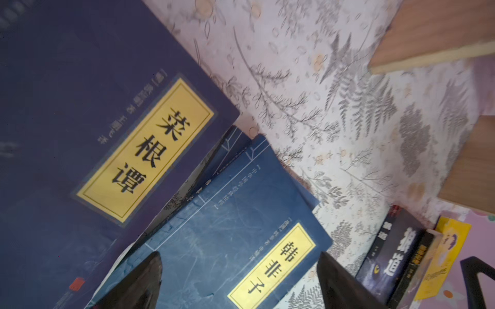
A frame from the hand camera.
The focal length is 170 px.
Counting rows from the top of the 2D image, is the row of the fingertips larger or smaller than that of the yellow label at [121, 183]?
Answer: The row number is larger for the fingertips.
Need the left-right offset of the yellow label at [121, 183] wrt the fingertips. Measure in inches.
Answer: It's 3.0 inches left.
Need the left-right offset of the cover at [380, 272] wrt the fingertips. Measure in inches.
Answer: It's 9.7 inches right.
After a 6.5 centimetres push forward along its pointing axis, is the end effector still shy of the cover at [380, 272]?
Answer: Yes
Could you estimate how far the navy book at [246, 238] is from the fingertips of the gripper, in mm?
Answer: About 60 millimetres.
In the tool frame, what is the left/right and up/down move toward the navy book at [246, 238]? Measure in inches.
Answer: Move the gripper 0.2 inches right and 1.5 inches down.
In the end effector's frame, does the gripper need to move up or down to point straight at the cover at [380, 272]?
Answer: In the gripper frame, pointing straight at the cover at [380, 272] requires the gripper to move down.
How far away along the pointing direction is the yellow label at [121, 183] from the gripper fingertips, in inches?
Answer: 1.1 inches from the fingertips.
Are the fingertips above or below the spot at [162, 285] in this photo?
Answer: The fingertips appear above the spot at [162, 285] in the photo.
